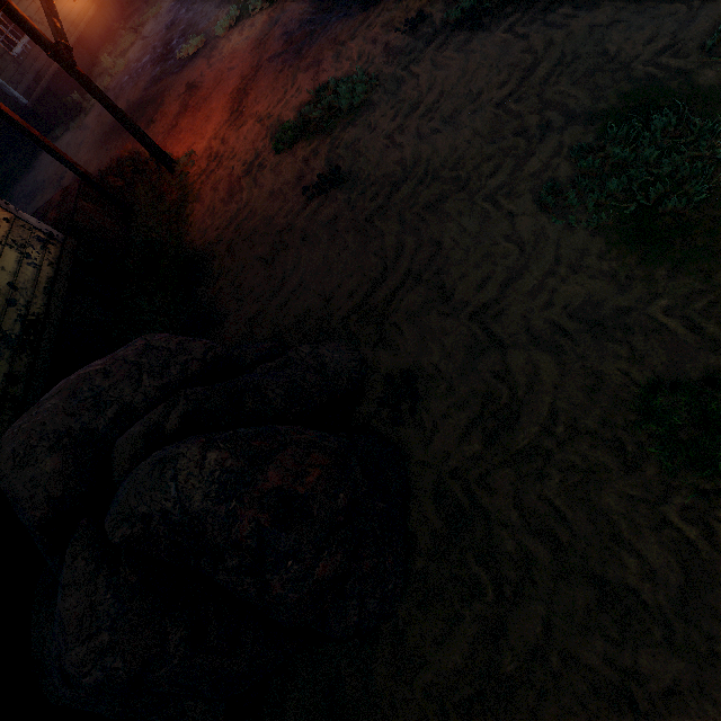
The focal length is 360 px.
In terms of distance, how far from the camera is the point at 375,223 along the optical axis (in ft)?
14.1

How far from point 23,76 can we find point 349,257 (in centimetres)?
1658

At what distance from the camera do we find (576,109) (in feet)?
12.2

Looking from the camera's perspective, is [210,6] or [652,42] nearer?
[652,42]

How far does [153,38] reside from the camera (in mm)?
12594

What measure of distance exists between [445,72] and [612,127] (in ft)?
8.33

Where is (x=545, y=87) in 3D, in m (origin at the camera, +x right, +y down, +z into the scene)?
(2.07, -3.05, 4.02)

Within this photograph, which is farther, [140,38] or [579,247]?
[140,38]

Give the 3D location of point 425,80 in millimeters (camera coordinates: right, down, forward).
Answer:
(895, -3868, 4980)

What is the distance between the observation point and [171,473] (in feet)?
6.42

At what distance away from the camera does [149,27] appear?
534 inches

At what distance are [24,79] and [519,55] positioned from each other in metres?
17.0

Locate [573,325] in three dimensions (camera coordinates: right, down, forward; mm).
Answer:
(1718, -286, 2900)

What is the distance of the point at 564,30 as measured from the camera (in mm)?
4238

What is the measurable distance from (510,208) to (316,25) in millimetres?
6871

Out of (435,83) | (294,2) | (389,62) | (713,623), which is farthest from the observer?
(294,2)

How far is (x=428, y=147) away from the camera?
4.45 m

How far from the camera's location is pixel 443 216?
12.9ft

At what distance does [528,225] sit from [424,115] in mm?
2474

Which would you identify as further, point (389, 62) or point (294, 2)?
point (294, 2)

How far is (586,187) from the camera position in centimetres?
334

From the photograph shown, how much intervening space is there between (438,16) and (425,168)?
3.14m

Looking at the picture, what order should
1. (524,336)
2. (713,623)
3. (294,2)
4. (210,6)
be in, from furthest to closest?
1. (210,6)
2. (294,2)
3. (524,336)
4. (713,623)
